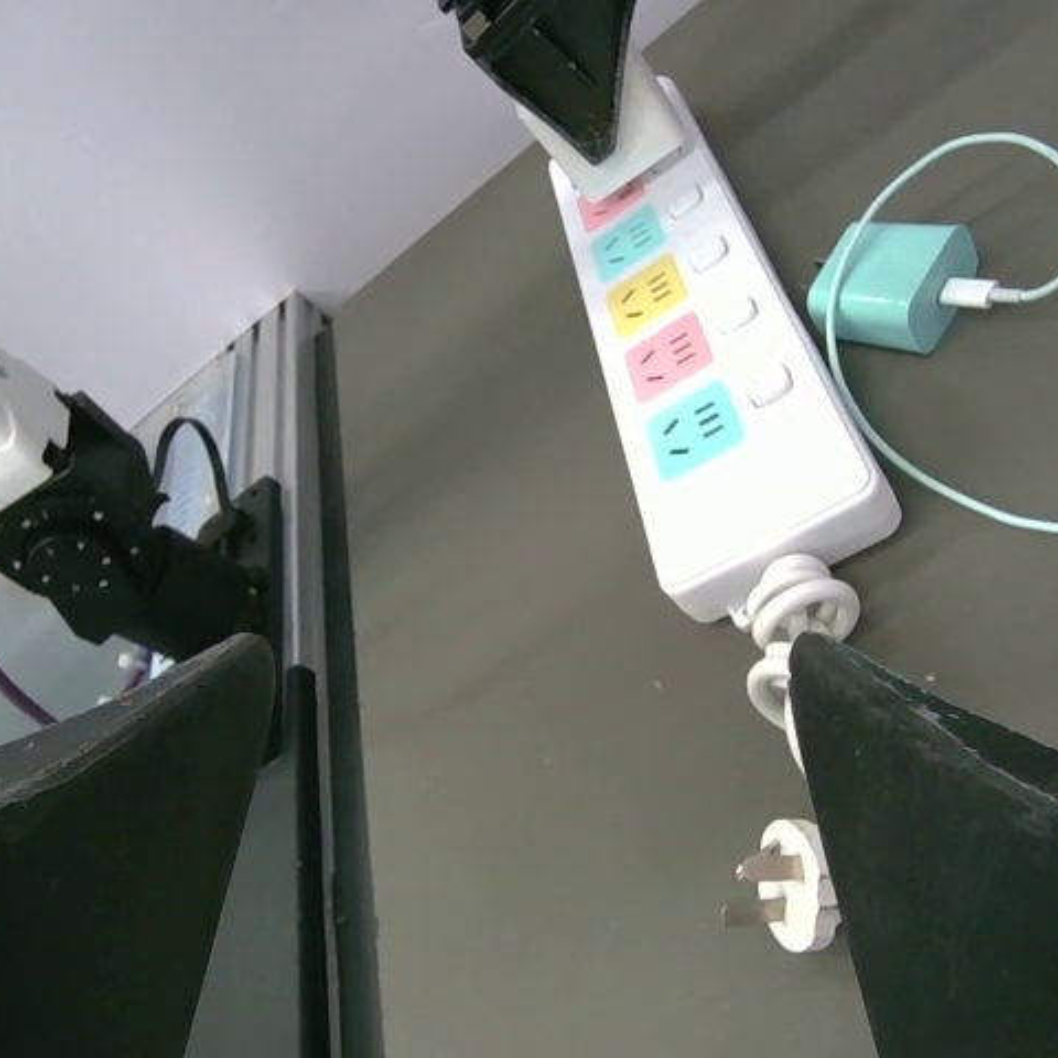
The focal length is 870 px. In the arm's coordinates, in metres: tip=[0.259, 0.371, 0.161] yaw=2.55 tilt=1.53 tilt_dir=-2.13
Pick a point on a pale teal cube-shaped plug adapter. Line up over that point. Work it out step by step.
Pale teal cube-shaped plug adapter: pixel (902, 263)
Spot straight below the gripper: (790, 840)
Offset right in the picture ≈ 0.077 m
Offset up in the picture ≈ 0.179 m
Picture right, in the arm's axes = (cos(yaw), sin(yaw)) = (cos(2.55), sin(2.55)) = (-0.830, 0.558)
Picture up, in the arm's axes = (-sin(yaw), cos(yaw)) = (-0.558, -0.830)
Move = offset right × picture right + offset up × picture up = 0.077 × (-0.830, 0.558) + 0.179 × (-0.558, -0.830) = (-0.164, -0.106) m
Target = tip + move = (0.259, 0.371) + (-0.164, -0.106) = (0.095, 0.265) m
Length of the move = √((-0.164)² + (-0.106)²) = 0.195 m
Lined up to begin with (within 0.02 m)? 0.195 ≥ 0.02, so no
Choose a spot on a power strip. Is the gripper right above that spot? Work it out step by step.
Power strip: pixel (752, 463)
Spot straight below the gripper: (790, 840)
Offset right in the picture ≈ 0.012 m, ignoring height (the point only appears left of the landing spot because of the viewpoint)
Offset up in the picture ≈ 0.120 m
Picture right, in the arm's axes = (cos(yaw), sin(yaw)) = (cos(2.55), sin(2.55)) = (-0.830, 0.558)
Picture up, in the arm's axes = (-sin(yaw), cos(yaw)) = (-0.558, -0.830)
Move = offset right × picture right + offset up × picture up = 0.012 × (-0.830, 0.558) + 0.120 × (-0.558, -0.830) = (-0.077, -0.093) m
Target = tip + move = (0.259, 0.371) + (-0.077, -0.093) = (0.182, 0.278) m
Length of the move = √((-0.077)² + (-0.093)²) = 0.121 m
Lined up (within 0.02 m)? 0.121 ≥ 0.02, so no
